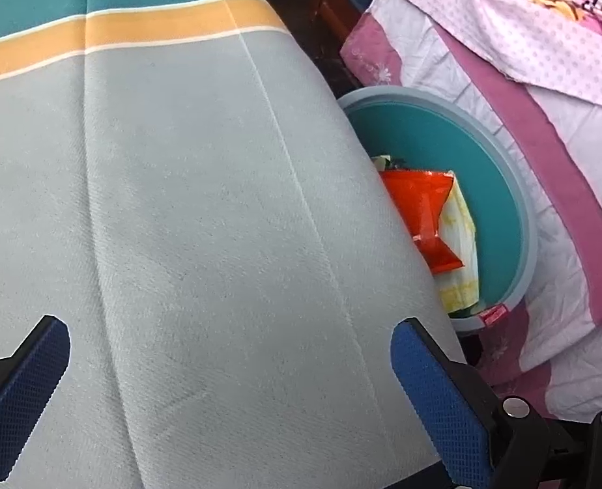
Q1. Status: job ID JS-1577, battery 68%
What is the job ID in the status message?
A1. The job ID is JS-1577.

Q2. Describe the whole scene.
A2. A large grey surface with creases and a yellow-orange stripe near the top fills most of the view. Beside it on the right is a teal bin holding a shiny red wrapper and a yellow and white item, with pink and white fabric behind it. Two blue-padded gripper fingers show at the lower left and right.

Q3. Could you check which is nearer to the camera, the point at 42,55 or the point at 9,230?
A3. I'd say the point at 9,230.

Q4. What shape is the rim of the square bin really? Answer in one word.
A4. Round

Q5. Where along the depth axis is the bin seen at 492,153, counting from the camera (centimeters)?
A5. 37.3 cm or so.

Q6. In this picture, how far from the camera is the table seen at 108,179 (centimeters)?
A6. 19.7 cm from the camera.

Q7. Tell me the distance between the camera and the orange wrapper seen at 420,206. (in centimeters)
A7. 33.6 cm, roughly.

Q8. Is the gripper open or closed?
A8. It is open.

